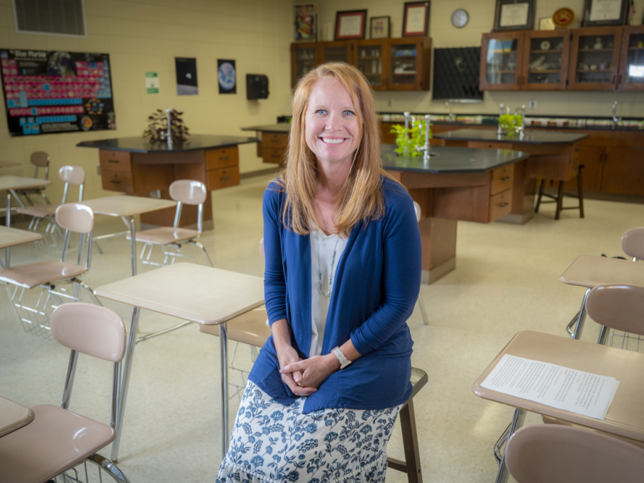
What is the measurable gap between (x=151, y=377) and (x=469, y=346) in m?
1.77

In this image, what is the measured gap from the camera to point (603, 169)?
6881 mm

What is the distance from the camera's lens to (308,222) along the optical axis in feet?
5.16

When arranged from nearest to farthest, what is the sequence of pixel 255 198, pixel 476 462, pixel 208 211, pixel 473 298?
pixel 476 462
pixel 473 298
pixel 208 211
pixel 255 198

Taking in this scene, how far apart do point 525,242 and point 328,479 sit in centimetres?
432

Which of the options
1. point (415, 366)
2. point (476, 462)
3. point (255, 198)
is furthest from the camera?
point (255, 198)

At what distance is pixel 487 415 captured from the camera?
96.0 inches

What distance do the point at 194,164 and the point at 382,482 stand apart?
432cm

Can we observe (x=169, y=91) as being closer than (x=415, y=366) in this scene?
No

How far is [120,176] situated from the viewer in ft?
16.8

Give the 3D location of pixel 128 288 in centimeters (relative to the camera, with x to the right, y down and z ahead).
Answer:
(-76, 18, 213)

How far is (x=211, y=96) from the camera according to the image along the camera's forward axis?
8199mm

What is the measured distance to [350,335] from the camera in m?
1.54

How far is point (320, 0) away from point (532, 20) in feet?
11.9

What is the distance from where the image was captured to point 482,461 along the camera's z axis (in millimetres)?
2131

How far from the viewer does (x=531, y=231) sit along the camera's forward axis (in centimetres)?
562

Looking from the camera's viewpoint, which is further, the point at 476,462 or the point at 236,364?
the point at 236,364

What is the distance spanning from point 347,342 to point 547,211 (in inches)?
226

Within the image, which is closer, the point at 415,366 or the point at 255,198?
the point at 415,366

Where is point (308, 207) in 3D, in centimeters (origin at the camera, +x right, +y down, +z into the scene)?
(-4, -10, 157)

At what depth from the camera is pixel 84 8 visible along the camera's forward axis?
21.1 feet

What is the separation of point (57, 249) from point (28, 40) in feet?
8.32

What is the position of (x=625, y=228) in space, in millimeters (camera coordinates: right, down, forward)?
(3147, -132, 5548)
